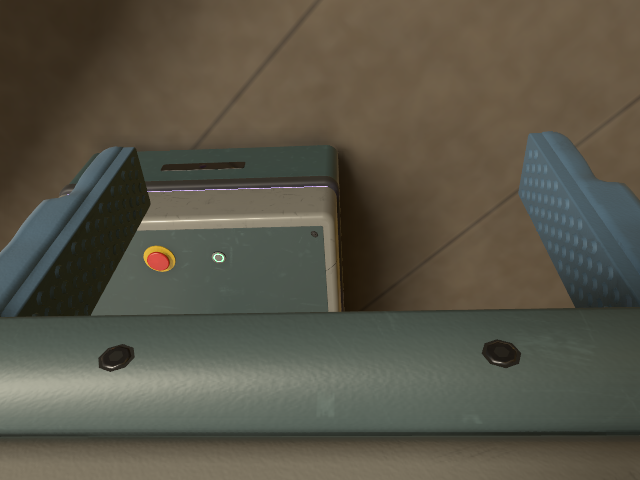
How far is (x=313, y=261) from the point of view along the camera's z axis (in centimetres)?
82.2

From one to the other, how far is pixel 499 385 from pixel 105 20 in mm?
967

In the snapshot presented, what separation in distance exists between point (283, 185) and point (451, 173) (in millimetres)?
344

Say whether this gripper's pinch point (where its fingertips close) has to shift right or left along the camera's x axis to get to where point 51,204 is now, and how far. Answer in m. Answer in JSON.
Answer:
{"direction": "left", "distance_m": 0.068}

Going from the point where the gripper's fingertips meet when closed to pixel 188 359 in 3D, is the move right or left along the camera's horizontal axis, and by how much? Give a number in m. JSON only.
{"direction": "left", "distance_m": 0.020}

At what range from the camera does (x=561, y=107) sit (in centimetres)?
94.0

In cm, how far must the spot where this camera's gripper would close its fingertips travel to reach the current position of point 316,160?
75.6

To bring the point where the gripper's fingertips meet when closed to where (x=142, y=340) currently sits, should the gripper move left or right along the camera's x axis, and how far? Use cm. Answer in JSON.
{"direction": "left", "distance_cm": 2.7}

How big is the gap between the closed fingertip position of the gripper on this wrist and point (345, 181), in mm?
881

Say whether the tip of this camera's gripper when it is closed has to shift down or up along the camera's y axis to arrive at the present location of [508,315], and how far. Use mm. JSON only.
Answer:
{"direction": "down", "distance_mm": 31}

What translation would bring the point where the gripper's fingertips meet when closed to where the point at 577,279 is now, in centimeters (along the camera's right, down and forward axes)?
(5.4, 2.9, -4.1)

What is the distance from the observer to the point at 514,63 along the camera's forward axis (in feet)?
2.952

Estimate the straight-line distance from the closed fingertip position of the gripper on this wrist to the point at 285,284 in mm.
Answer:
695

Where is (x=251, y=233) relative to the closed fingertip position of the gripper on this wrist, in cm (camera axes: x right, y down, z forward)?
(-10.1, 1.1, 63.4)

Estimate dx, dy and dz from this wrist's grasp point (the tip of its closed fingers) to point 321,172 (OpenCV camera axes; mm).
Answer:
(0, -86, 713)

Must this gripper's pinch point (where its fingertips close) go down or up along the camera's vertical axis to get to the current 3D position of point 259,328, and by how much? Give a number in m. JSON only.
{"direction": "down", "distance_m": 0.033}

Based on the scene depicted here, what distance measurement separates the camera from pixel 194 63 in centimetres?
91.8

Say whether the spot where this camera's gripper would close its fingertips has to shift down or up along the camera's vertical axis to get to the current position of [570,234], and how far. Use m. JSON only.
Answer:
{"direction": "down", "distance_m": 0.019}

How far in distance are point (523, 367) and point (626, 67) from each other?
0.999m

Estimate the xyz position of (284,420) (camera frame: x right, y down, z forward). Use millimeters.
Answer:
(-4, 21, 64)
